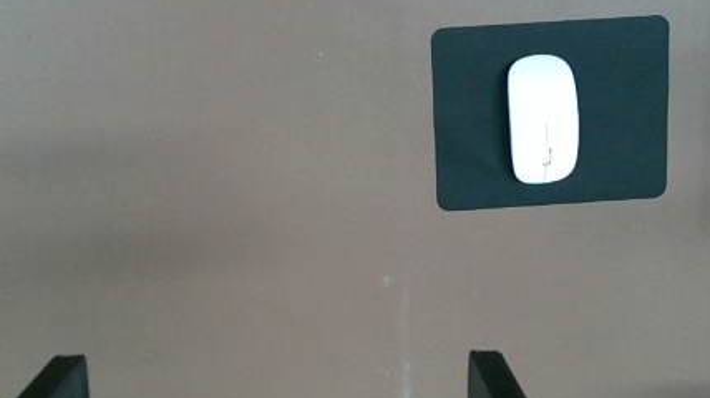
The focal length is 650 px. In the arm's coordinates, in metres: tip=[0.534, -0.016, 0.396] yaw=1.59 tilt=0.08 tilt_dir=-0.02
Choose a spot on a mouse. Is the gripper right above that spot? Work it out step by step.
Mouse: at (543, 97)
Where the gripper would land: (311, 117)
Gap right in the image: about 0.197 m
Gap up in the image: about 0.015 m
Image right, in the arm's axes = (cos(yaw), sin(yaw)) = (cos(1.59), sin(1.59)) = (-0.019, 1.000)
Image up, in the arm's axes = (-sin(yaw), cos(yaw)) = (-1.000, -0.019)
Move = gap right * image right + gap up * image up = 0.197 * (-0.019, 1.000) + 0.015 * (-1.000, -0.019) = (-0.019, 0.197) m
New position = tip + move = (0.534, -0.016) + (-0.019, 0.197) = (0.515, 0.181) m
Length of the move = sqrt((-0.019)^2 + 0.197^2) = 0.198 m
Lined up (within 0.02 m)? 0.198 >= 0.02, so no
